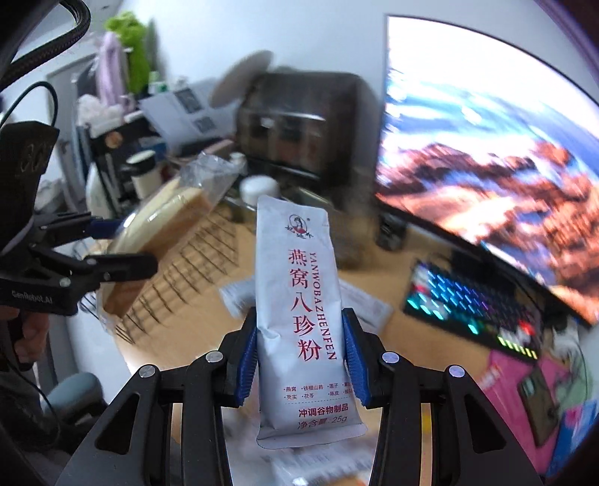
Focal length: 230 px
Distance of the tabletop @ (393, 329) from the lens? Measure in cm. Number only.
30.4
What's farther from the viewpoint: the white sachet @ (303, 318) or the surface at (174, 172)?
surface at (174, 172)
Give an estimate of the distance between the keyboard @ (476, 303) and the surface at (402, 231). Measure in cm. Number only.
19.1
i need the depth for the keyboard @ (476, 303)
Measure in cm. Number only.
29.1
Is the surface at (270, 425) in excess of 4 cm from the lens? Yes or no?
Yes
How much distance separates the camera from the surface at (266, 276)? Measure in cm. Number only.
11.6
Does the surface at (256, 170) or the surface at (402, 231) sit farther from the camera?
surface at (256, 170)
